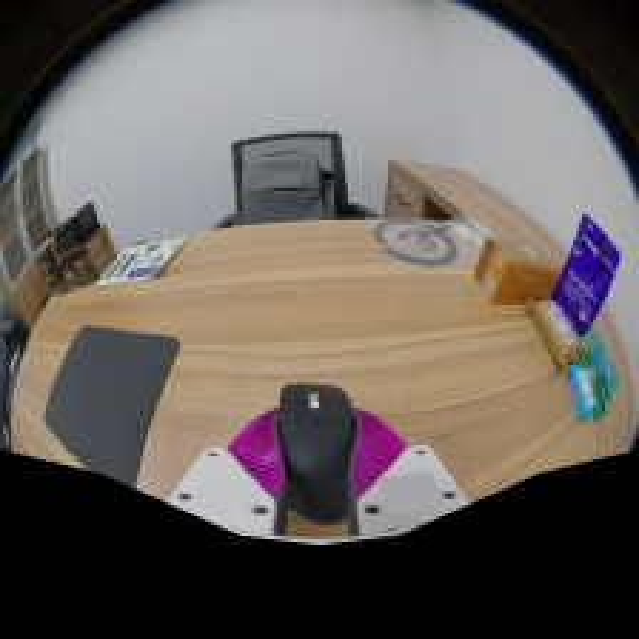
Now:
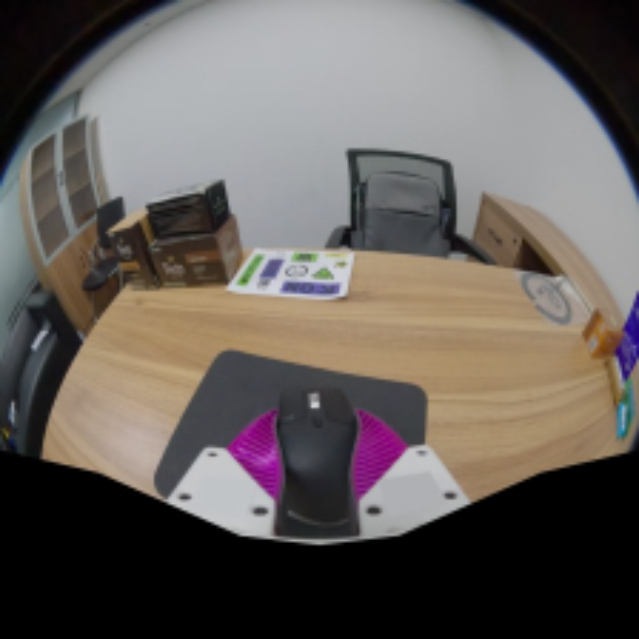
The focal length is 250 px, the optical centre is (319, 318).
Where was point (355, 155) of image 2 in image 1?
[239, 146]
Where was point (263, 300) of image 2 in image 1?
[116, 287]
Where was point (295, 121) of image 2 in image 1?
[206, 123]
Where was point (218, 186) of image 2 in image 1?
[87, 208]
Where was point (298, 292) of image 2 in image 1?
[136, 276]
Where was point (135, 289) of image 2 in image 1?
[55, 296]
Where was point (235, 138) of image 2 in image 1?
[155, 148]
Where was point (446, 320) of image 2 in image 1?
[236, 278]
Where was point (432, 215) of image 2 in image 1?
[311, 187]
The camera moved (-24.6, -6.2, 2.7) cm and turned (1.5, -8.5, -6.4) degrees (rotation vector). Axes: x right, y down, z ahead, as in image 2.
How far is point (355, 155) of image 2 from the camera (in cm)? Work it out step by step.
Same point in image 1: (239, 146)
Lens distortion: too large to triangulate
Estimated depth ~ 77.0 cm
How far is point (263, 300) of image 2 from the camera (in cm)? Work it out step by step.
Same point in image 1: (116, 287)
Lens distortion: too large to triangulate
Estimated depth ~ 37.9 cm
